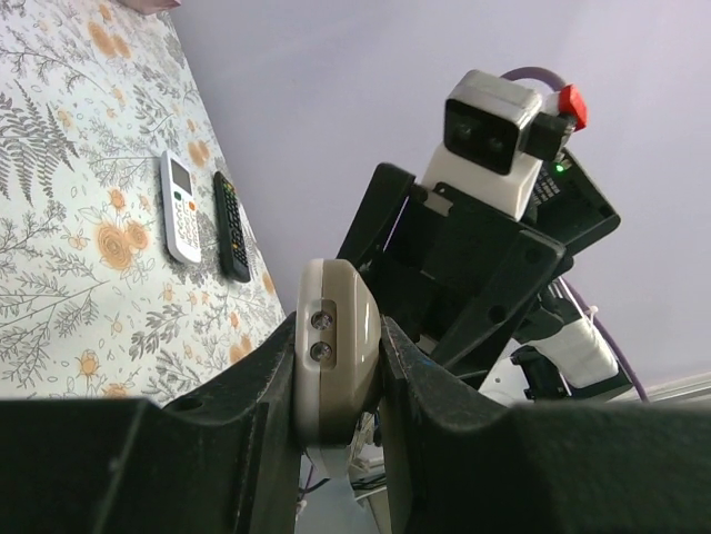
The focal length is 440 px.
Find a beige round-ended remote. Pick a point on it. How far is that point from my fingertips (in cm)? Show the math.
Where the fingertips would meet: at (342, 323), depth ≈ 14.9 cm
Beige round-ended remote: at (334, 346), depth ≈ 10.4 cm
Ahead = object depth - fingertip depth = 10.4 - 14.9 = -4.5 cm
Right of the fingertips ≈ -0.1 cm
Down from the fingertips ≈ 0.0 cm
Total distance = √(ahead² + right² + down²) = √((-4.5)² + (-0.1)² + 0.0²) = 4.5 cm
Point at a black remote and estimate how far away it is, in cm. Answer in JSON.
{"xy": [230, 223], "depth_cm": 62.8}
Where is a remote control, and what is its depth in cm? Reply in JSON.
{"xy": [179, 205], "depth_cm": 49.4}
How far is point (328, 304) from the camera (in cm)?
10.8
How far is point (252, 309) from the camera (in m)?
0.650
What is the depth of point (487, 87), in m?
0.208
